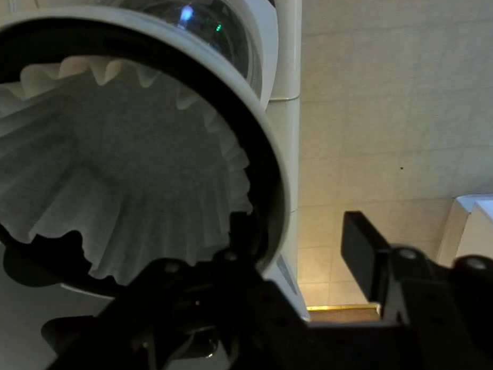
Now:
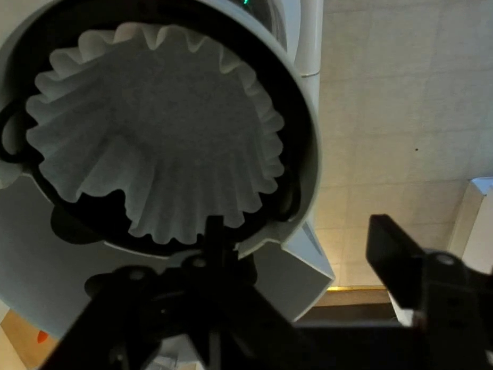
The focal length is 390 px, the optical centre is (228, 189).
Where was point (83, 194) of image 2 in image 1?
[37, 235]
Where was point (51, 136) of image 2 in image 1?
[0, 174]
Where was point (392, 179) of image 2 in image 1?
[379, 197]
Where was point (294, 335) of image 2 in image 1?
on the gripper
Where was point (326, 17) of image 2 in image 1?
[310, 39]
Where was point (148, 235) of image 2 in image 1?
[110, 277]
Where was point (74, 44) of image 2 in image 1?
[16, 79]
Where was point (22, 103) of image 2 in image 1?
out of view
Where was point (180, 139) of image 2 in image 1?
[148, 172]
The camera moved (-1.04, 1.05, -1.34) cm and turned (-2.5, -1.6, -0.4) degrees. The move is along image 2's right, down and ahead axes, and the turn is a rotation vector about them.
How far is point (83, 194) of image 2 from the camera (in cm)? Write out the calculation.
Same point in image 1: (37, 235)
Lens distortion: small
Corrected for the turn = (37, 235) rotated by (2.5, 1.6, 0.4) degrees = (51, 216)
Shift in x = 51 − 83 = -32 px
Pixels from centre = 51 − 228 = -177 px
Depth = (focal length × move right − pixels from centre × move ahead) / shift = (390 × (-1.04) − (-177) × (-1.34)) / (-32) = (-405.6 − 237.18) / (-32) = -642.78 / (-32) = 20.1 cm
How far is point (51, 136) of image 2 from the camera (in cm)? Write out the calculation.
Same point in image 1: (0, 174)
Lens distortion: small
Corrected for the turn = (0, 174) rotated by (2.5, 1.6, 0.4) degrees = (14, 156)
Shift in x = 14 − 51 = -37 px
Pixels from centre = 14 − 228 = -214 px
Depth = (focal length × move right − pixels from centre × move ahead) / shift = (390 × (-1.04) − (-214) × (-1.34)) / (-37) = (-405.6 − 286.76) / (-37) = -692.36 / (-37) = 18.7 cm
